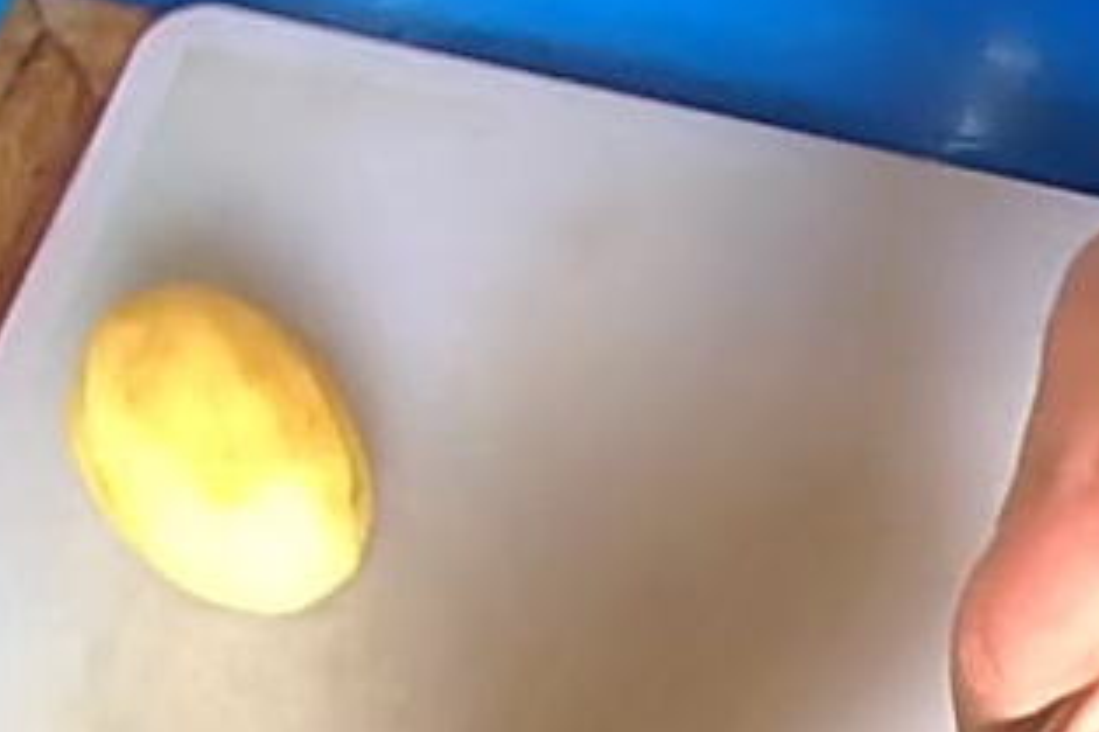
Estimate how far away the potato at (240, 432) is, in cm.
45.1
